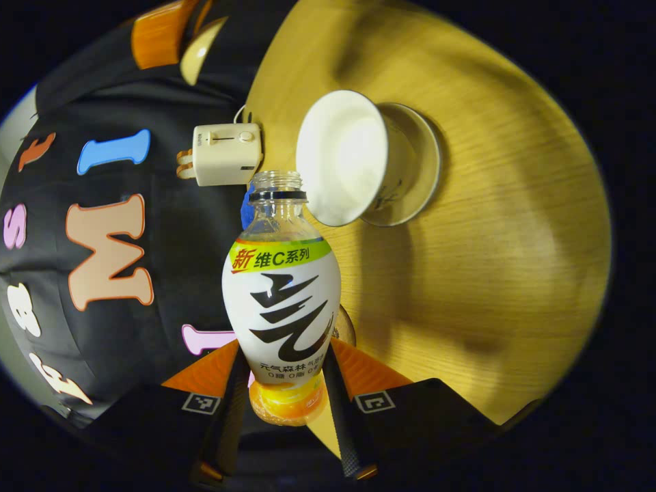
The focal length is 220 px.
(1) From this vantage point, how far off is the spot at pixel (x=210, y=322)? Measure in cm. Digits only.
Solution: 51
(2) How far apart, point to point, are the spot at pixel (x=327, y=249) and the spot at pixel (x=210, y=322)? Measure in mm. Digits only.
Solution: 573
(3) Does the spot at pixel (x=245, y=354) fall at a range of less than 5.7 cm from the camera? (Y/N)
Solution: N.
